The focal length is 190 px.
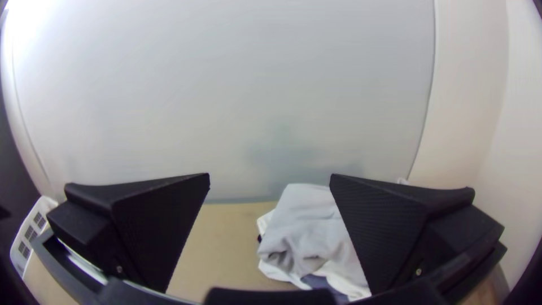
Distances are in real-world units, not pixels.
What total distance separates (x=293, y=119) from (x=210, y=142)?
21.3cm

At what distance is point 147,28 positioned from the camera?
12.76 inches

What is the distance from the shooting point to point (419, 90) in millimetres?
456

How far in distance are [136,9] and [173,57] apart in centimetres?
16.0

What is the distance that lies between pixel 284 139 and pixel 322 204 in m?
0.233

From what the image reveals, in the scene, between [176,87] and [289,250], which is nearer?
[289,250]

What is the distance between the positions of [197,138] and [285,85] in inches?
9.86

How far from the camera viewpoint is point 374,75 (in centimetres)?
42.7

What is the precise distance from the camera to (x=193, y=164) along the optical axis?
1.612 feet

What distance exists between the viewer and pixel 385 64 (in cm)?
41.6

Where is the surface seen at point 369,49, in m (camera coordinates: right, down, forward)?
(0.236, -0.192, 0.397)

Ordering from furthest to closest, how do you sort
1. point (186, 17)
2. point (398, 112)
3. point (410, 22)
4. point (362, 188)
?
point (398, 112), point (410, 22), point (186, 17), point (362, 188)

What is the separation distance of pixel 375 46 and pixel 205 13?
1.299 feet

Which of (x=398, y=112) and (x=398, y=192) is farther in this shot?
(x=398, y=112)

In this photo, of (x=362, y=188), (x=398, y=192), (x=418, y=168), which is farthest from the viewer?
(x=418, y=168)

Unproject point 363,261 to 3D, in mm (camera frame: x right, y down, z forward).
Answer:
(42, 60, 66)

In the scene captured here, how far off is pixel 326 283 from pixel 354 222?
19.4 cm

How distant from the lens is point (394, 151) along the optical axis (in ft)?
1.791

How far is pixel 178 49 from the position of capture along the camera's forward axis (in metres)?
0.359

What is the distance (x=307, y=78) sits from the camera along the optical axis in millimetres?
421

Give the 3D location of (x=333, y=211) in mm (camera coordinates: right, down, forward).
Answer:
(89, 118, 251)

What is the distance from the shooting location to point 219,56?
38.0 cm
